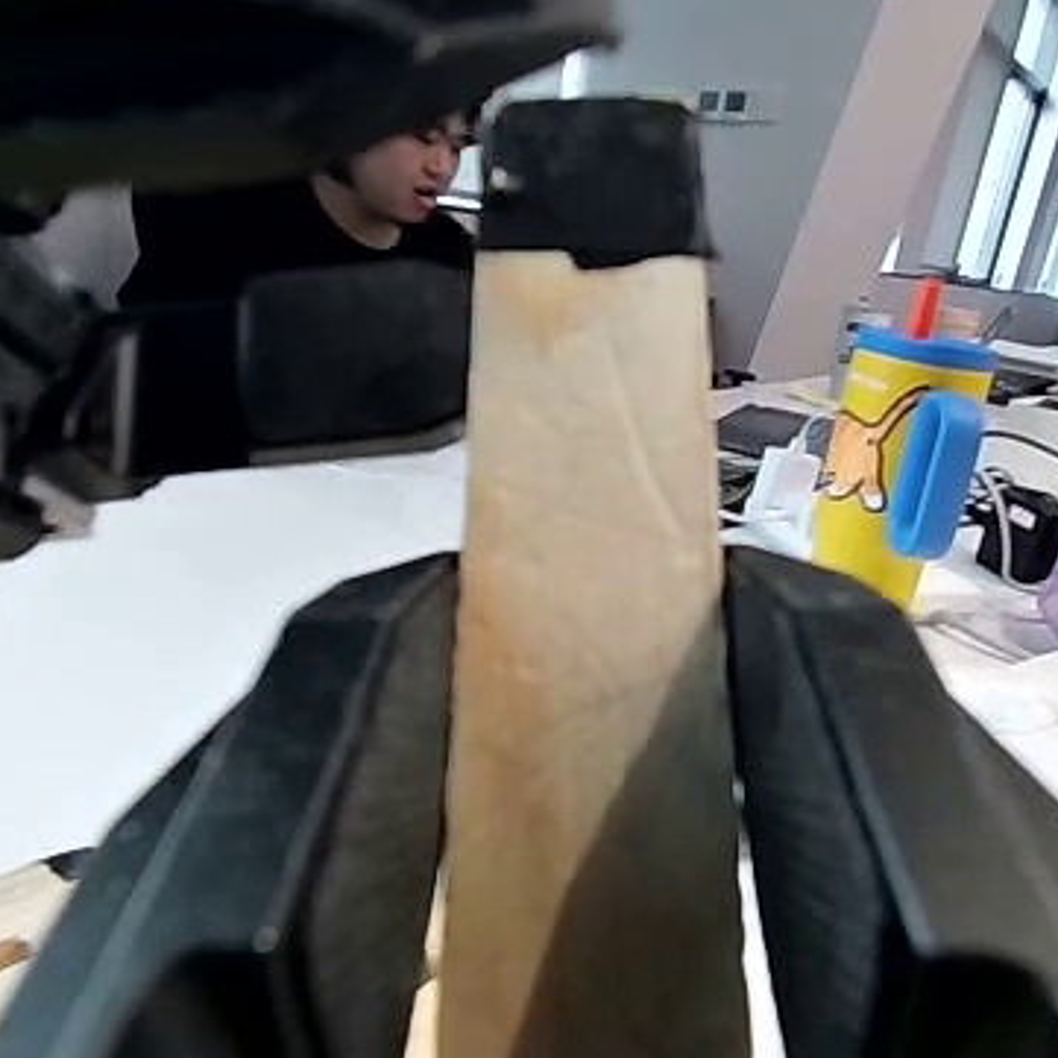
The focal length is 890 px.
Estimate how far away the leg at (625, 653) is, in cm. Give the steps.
Real size ≈ 2.6 cm
Endpoints: (455, 653), (725, 653)
Size in pixels = 725 − 455 = 270 px
Distance = focal length × real size / size in pixels = 890 × 2.6 / 270 = 8.6 cm
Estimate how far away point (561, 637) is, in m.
0.087
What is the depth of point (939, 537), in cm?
51.0
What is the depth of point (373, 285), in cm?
14.0
